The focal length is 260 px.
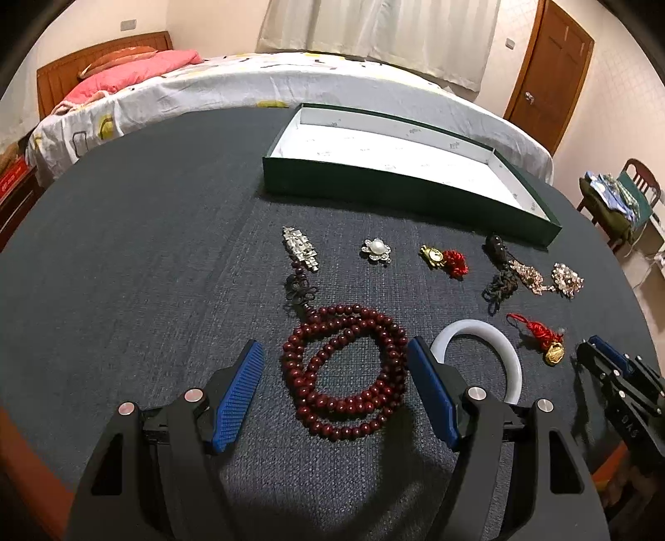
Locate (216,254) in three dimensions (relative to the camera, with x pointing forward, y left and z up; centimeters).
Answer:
(15.8, 8.0, 1.6)

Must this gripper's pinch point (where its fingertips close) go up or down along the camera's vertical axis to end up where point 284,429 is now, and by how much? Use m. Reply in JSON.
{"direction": "down", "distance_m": 0.034}

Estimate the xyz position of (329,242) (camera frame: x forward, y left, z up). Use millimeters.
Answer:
(178, 4, 25)

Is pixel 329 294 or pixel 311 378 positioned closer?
pixel 311 378

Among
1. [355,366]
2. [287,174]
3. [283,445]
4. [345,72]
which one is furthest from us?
[345,72]

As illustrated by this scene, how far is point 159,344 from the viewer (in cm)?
11.3

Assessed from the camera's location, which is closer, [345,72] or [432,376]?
[432,376]

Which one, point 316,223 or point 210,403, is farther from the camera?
point 316,223

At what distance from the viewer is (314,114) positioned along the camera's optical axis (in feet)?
1.046

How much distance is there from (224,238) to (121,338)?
0.327 ft

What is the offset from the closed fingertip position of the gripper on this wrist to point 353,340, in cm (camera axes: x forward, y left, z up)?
(0.3, -1.0, 0.2)

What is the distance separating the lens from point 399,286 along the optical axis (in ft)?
0.531

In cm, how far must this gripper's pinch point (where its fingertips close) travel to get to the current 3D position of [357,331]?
1.4

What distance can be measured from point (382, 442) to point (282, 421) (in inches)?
1.91

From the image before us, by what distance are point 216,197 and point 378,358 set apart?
0.183 meters

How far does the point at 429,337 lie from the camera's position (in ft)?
0.462

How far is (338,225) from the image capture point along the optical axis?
0.191m

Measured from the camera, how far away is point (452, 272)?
6.84 inches

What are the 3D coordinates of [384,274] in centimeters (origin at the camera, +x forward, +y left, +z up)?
(16.6, -3.2, 0.2)

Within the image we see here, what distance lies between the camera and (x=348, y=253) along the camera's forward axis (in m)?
0.174

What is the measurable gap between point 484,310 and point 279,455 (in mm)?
158

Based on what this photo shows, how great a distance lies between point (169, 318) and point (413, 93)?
628 millimetres

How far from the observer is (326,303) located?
14.6 cm

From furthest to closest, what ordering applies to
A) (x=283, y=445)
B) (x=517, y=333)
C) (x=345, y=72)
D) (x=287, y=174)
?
(x=345, y=72) > (x=287, y=174) > (x=517, y=333) > (x=283, y=445)

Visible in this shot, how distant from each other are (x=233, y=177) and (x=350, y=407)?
0.223 m

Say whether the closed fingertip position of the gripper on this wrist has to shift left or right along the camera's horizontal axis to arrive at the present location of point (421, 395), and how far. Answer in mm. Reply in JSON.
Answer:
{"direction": "right", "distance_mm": 35}

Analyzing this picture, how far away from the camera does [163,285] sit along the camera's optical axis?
136 millimetres
